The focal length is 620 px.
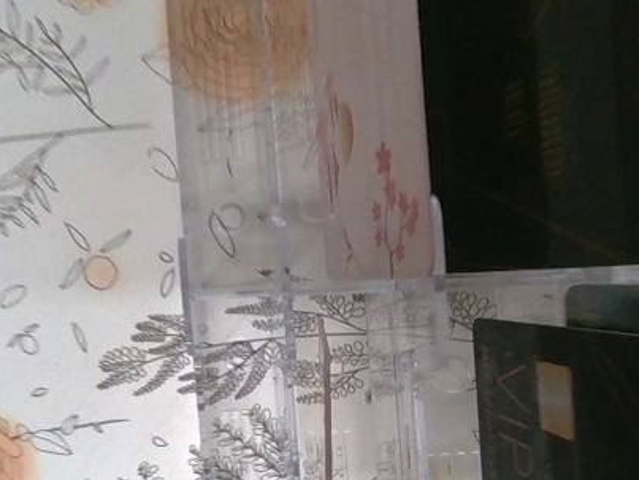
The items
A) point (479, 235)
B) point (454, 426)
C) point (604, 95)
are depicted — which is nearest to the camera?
point (604, 95)

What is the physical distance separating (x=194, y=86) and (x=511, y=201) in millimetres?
103

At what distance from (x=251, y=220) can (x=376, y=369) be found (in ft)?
0.170

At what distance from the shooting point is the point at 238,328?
0.165 meters

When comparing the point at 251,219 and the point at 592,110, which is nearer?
the point at 592,110

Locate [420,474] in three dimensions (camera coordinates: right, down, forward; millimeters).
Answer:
(27, 63, 161)

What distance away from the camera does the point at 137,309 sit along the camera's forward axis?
167 millimetres

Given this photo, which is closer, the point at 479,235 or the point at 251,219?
the point at 479,235

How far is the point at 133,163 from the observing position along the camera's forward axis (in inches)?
6.65

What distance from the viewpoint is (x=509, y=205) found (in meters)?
0.096

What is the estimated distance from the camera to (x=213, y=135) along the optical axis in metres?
0.168

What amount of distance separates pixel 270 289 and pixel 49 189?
0.217 ft

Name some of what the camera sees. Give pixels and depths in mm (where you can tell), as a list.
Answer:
- clear rack (283, 148)
- dark credit cards (531, 87): 91 mm

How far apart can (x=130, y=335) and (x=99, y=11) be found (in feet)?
0.287

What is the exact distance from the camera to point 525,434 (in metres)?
0.101

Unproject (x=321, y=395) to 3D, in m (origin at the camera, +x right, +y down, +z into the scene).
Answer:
(0.000, 0.042, 0.163)

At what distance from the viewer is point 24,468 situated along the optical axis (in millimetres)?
167

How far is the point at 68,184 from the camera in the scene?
170 mm
